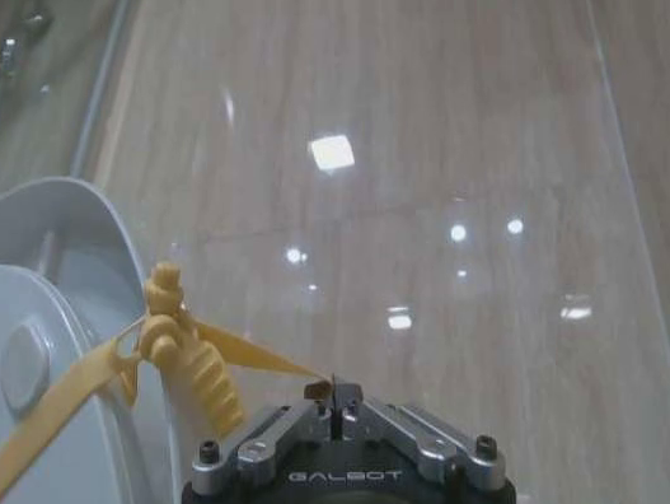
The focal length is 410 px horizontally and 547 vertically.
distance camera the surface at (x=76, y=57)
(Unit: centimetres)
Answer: Depth: 101.5cm.
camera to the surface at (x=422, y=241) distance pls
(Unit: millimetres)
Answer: 588mm, roughly.
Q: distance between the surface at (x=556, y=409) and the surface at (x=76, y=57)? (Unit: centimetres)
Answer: It comes to 115.4cm.
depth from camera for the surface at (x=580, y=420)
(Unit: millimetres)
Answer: 456mm from the camera.
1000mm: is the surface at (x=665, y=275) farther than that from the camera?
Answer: no
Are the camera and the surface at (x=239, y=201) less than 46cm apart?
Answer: no
